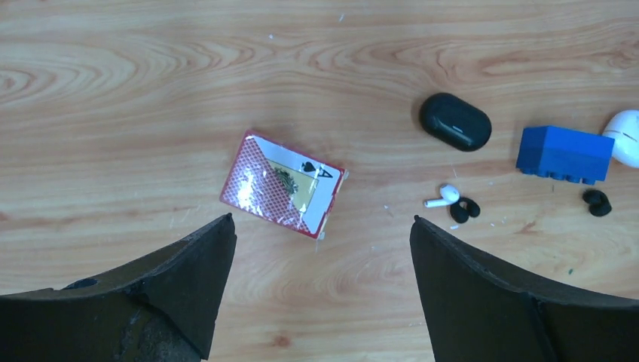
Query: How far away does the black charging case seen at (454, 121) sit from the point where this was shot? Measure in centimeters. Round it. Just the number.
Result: 28
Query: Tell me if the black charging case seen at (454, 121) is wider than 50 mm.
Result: no
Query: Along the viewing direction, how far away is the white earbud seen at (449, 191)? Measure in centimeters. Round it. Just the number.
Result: 30
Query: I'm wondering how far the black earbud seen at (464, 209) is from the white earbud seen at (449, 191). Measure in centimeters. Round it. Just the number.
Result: 2
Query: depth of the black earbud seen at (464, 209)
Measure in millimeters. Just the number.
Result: 300
